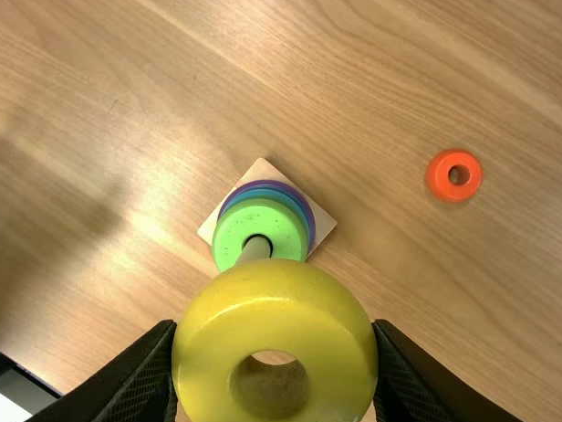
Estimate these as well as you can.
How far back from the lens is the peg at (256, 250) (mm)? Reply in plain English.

The depth of the peg at (256, 250) is 173 mm.

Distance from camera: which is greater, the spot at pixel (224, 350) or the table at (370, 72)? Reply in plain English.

Of the two, the spot at pixel (224, 350) and the table at (370, 72), the farther is the table at (370, 72).

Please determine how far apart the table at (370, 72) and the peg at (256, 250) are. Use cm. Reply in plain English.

The segment joining the table at (370, 72) and the peg at (256, 250) has a length of 20.6 cm.

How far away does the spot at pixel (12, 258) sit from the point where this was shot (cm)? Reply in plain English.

The spot at pixel (12, 258) has a depth from the camera of 31.8 cm.

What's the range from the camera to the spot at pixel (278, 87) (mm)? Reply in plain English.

In camera coordinates, the spot at pixel (278, 87) has a depth of 302 mm.

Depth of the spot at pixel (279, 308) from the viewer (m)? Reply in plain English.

From where the picture was taken, the spot at pixel (279, 308) is about 0.075 m away.

